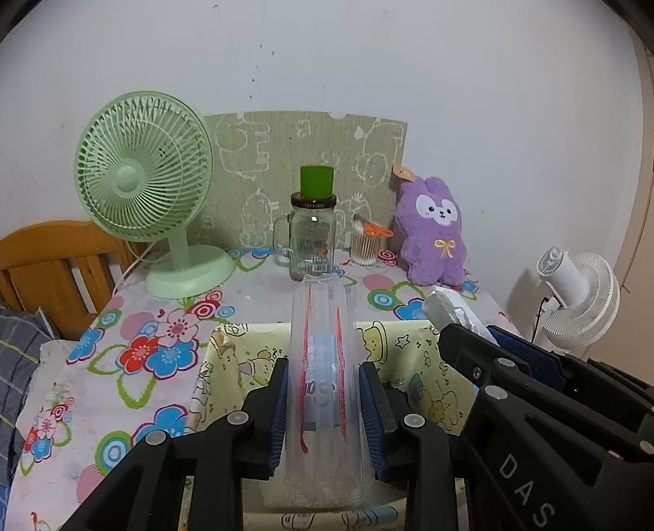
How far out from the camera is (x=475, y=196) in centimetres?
56.4

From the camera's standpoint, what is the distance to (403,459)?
5.8 centimetres

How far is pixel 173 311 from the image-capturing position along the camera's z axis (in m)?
0.367

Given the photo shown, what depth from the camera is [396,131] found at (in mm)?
490

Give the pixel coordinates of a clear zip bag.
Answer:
(322, 386)

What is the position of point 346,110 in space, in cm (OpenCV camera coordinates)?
(3.8, -29.9, 46.5)

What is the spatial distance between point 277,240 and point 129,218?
0.315 metres

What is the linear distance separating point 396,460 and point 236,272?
462 mm

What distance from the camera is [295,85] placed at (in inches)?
17.03

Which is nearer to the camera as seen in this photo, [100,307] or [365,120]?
[365,120]

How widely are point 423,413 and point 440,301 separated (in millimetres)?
149

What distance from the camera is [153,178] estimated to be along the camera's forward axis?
10.79 inches

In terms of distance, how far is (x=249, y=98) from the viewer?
434 millimetres

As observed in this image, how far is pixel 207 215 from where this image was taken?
0.534m

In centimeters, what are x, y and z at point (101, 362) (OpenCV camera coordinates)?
(-30.3, 11.9, 25.8)

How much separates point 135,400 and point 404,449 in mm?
303

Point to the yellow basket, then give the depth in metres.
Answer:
(408, 342), 0.231 metres

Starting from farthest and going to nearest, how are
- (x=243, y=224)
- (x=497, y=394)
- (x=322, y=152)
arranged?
1. (x=243, y=224)
2. (x=322, y=152)
3. (x=497, y=394)

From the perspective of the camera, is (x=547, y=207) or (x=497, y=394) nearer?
(x=497, y=394)
